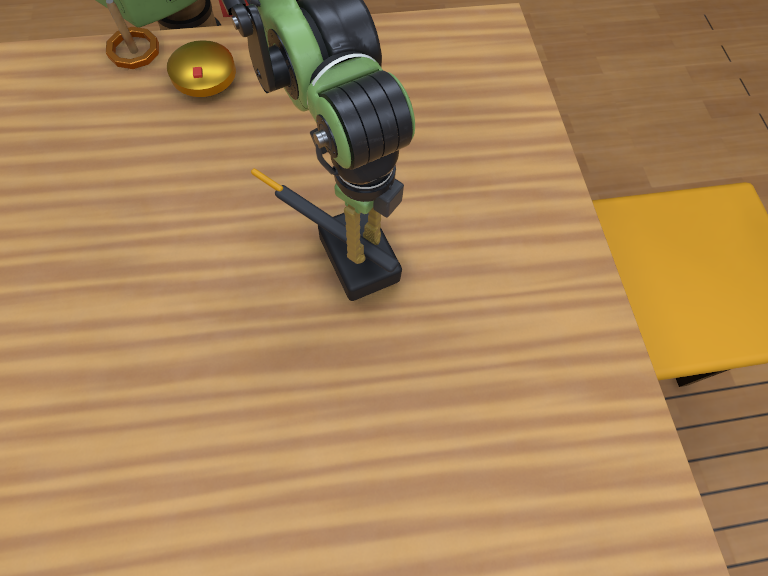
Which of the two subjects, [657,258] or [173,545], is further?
[657,258]

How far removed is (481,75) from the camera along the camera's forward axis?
0.999m

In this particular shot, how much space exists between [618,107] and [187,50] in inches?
65.00

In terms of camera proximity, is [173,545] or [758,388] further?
[758,388]

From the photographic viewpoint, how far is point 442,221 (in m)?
0.867

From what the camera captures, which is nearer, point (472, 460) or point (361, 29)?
point (361, 29)

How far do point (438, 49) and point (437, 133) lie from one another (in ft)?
0.682

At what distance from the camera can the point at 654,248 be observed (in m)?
1.175

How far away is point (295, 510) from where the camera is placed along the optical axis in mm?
683

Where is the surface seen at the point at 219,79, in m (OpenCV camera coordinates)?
(-0.295, -0.374, 0.926)

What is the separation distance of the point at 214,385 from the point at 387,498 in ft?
0.955

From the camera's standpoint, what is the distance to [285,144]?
3.003 ft

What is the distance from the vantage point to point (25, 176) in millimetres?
867

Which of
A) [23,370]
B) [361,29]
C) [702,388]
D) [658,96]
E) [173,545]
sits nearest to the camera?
[361,29]

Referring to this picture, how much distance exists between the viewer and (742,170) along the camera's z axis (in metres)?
1.884

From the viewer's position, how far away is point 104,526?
0.667m

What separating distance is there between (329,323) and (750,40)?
2373 millimetres

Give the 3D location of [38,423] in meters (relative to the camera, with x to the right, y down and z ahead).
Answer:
(-0.477, 0.187, 0.713)

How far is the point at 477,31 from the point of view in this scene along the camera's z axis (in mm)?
1045

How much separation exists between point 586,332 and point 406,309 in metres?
0.281

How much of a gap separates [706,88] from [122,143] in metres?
2.135

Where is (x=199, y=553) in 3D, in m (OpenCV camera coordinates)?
(-0.236, 0.339, 0.659)

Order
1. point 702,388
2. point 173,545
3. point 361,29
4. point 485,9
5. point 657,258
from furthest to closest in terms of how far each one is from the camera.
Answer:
1. point 702,388
2. point 657,258
3. point 485,9
4. point 173,545
5. point 361,29
